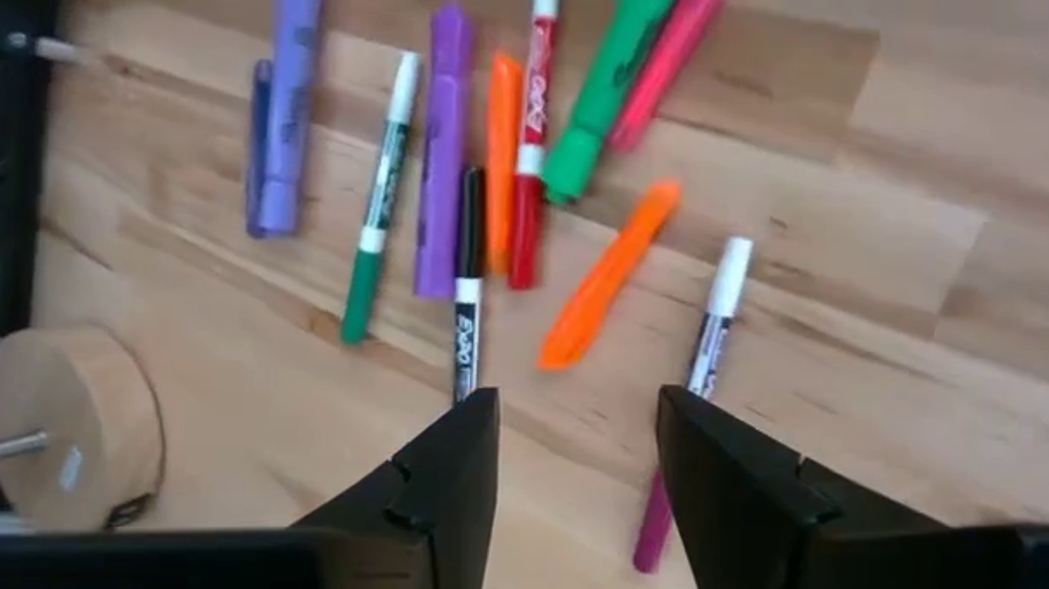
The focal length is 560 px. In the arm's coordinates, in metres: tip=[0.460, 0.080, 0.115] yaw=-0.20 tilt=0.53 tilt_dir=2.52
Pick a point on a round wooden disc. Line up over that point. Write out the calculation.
Round wooden disc: at (66, 388)
Going straight down, the gripper lands at: (702, 323)
Gap right in the picture ~ -0.360 m
Gap up in the picture ~ -0.064 m
Picture right, in the arm's axes = (cos(yaw), sin(yaw)) = (cos(-0.20), sin(-0.20)) = (0.980, -0.199)
Picture up, in the arm's axes = (-sin(yaw), cos(yaw)) = (0.199, 0.980)
Move = gap right * picture right + gap up * picture up = -0.360 * (0.980, -0.199) + (-0.064) * (0.199, 0.980) = (-0.366, 0.009) m
Goal = tip + move = (0.460, 0.080) + (-0.366, 0.009) = (0.094, 0.089) m
Length of the move = sqrt((-0.366)**2 + 0.009**2) = 0.366 m
Lined up to begin with (within 0.02 m)? 0.366 >= 0.02, so no
